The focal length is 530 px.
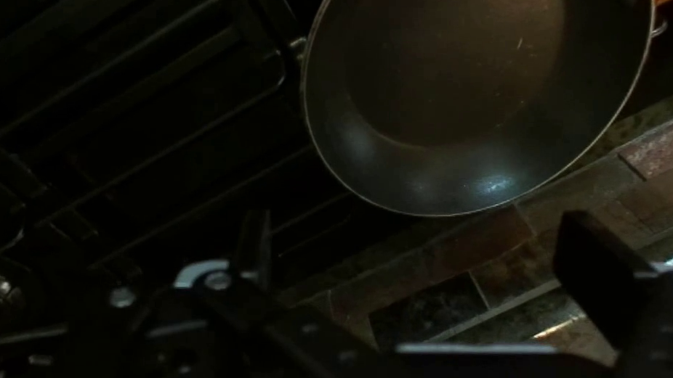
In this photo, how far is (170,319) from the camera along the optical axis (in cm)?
11.0

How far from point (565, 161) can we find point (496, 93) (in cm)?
6.4

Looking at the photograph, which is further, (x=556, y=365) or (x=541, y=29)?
(x=541, y=29)

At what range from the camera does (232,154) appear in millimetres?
401

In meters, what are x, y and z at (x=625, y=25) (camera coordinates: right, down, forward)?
(0.165, -0.094, 0.311)

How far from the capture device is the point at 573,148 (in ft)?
1.167

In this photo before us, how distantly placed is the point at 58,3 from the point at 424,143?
9.66 inches

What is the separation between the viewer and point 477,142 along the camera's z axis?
0.376 meters

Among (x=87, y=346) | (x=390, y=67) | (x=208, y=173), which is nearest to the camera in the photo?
(x=87, y=346)

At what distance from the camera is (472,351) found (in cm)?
9.9

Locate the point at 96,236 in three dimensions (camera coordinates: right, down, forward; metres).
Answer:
(-0.188, 0.037, 0.409)

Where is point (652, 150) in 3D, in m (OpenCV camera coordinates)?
(0.271, -0.034, 0.473)

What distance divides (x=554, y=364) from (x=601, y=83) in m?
0.288

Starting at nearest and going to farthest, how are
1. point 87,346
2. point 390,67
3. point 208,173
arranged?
point 87,346
point 390,67
point 208,173

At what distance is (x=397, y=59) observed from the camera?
327 millimetres

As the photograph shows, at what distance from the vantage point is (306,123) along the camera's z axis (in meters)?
0.295

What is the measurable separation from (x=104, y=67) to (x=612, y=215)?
402 mm

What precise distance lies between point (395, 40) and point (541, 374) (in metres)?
0.256

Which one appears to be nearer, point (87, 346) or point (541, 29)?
point (87, 346)

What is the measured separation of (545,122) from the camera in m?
0.362

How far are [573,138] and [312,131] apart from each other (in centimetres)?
17.7

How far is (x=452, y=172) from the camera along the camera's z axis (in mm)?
377
